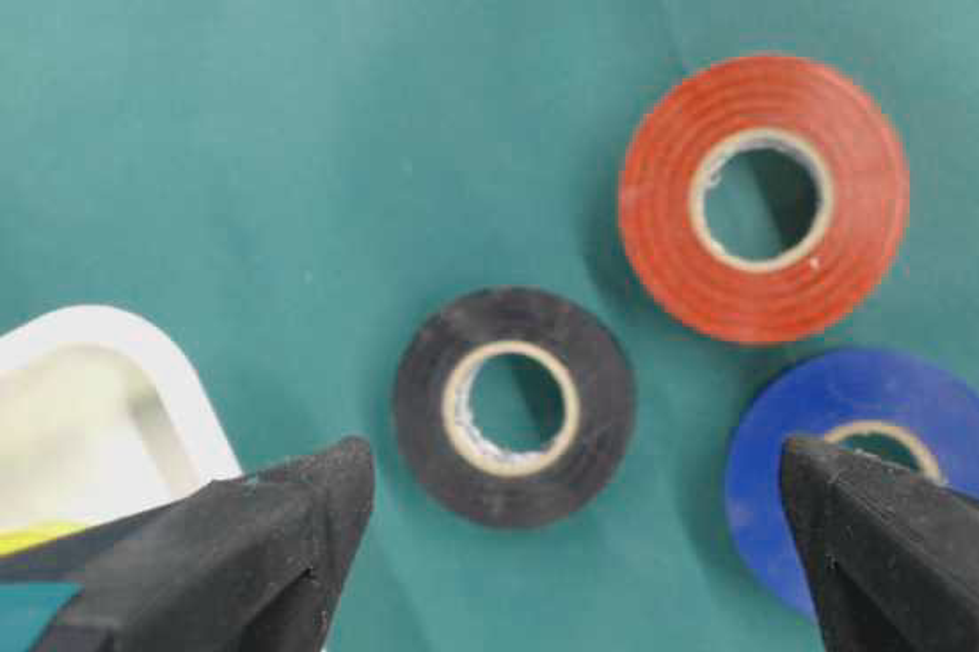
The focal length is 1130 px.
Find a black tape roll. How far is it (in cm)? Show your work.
Location: (427, 413)
Opposite edges: (514, 286), (514, 528)
Size in pixels = 528 - 286 = 242 px
Real size ≈ 6.7 cm
Distance = focal length · real size / size in pixels = 1130 · 6.7 / 242 = 31.3 cm
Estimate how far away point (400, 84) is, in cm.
32.7
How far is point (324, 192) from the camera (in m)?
0.334
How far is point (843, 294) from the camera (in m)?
0.298
